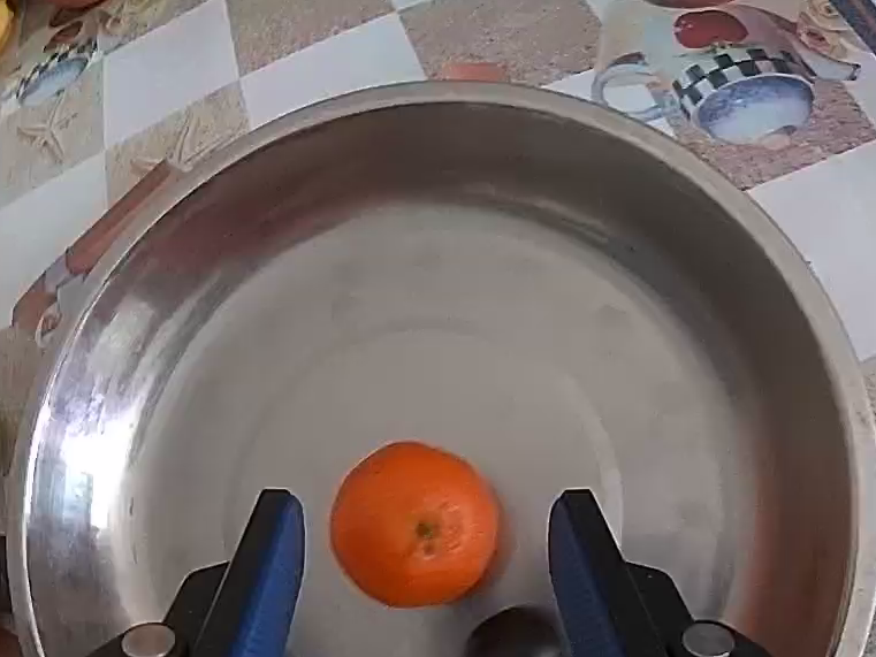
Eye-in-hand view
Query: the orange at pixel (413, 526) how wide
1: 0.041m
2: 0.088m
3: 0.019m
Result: 1: 0.041m
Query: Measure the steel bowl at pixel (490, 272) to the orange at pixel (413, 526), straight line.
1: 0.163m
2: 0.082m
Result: 2: 0.082m
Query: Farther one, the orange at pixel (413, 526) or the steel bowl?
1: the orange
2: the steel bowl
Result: 2: the steel bowl
